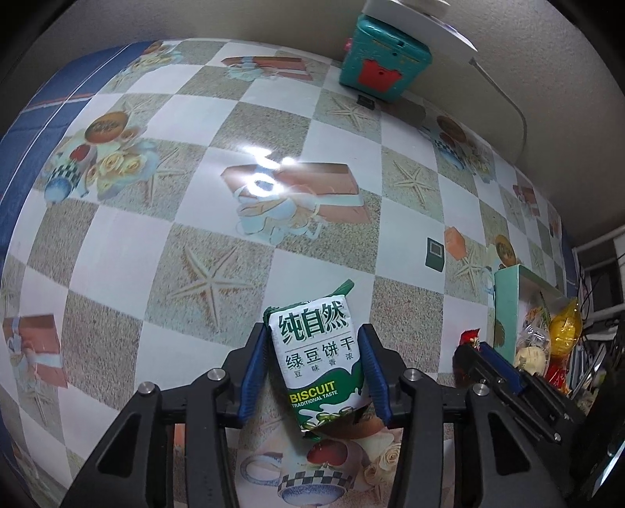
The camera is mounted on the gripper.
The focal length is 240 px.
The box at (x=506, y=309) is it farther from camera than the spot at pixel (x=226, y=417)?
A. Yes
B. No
A

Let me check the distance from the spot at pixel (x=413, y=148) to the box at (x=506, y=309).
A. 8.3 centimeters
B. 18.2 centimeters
B

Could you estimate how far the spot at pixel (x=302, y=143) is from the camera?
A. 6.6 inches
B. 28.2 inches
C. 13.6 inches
A

